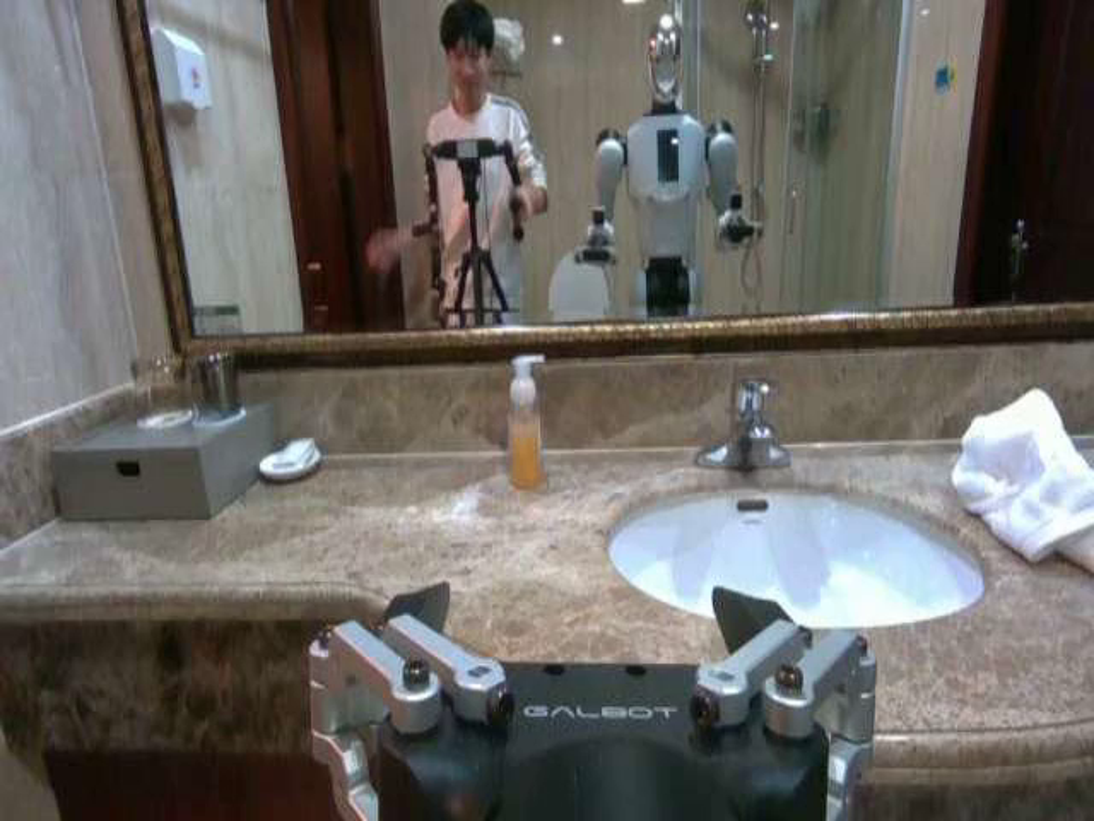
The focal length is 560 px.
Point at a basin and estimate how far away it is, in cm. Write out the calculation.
Location: (795, 560)
Endpoints: (607, 551), (979, 568)
Apparent size = √((979 − 607)² + (568 − 551)²) = 372 px
Real size ≈ 43.9 cm
Distance from the camera = focal length × real size ÷ apparent size = 560 × 43.9 ÷ 372 = 66.1 cm
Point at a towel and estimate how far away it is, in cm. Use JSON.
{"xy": [1031, 472], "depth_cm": 65.8}
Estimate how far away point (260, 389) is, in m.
0.972
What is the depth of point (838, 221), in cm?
260.7
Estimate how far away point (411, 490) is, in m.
0.857
